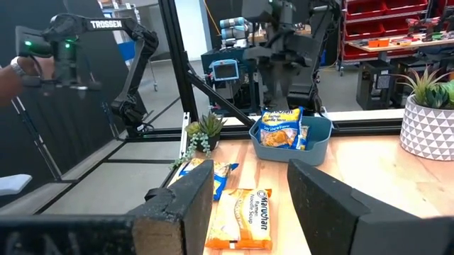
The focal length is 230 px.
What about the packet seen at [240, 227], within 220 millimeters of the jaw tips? no
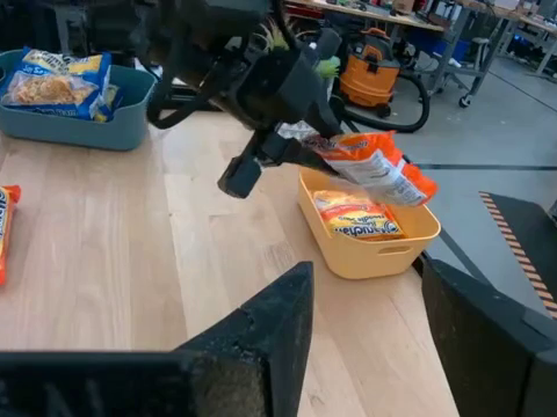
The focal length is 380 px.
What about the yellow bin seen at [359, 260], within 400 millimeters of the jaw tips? yes
